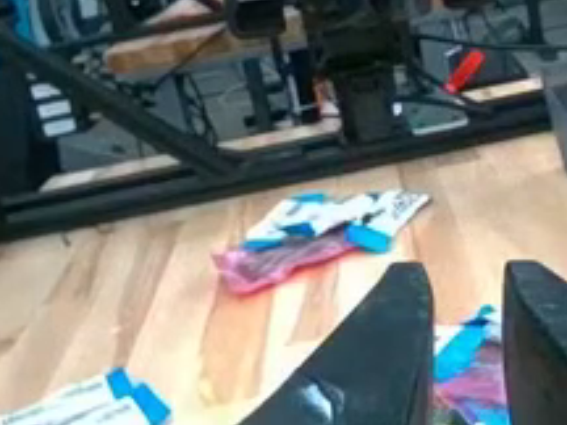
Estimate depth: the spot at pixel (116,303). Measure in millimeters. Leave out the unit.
620

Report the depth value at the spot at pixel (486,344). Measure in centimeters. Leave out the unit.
43

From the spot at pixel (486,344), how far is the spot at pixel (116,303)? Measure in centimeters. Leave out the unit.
29

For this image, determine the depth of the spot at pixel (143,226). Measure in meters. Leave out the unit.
0.76

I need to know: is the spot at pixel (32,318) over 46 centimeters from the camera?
Yes.

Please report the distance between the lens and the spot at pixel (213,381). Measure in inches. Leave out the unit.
19

